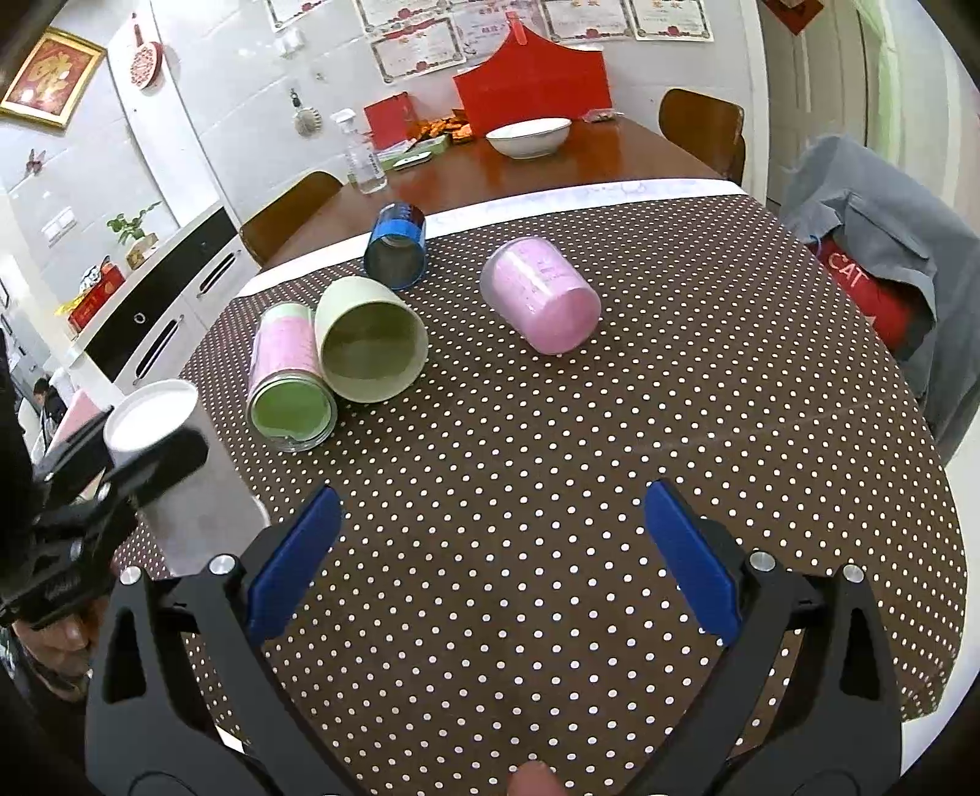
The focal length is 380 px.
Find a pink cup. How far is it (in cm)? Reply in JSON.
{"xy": [528, 283], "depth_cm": 24.0}
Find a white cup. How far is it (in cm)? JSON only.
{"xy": [209, 515], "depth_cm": 12.4}
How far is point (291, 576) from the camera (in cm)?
7.5
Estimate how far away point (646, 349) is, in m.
0.248
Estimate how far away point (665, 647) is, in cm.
12.6
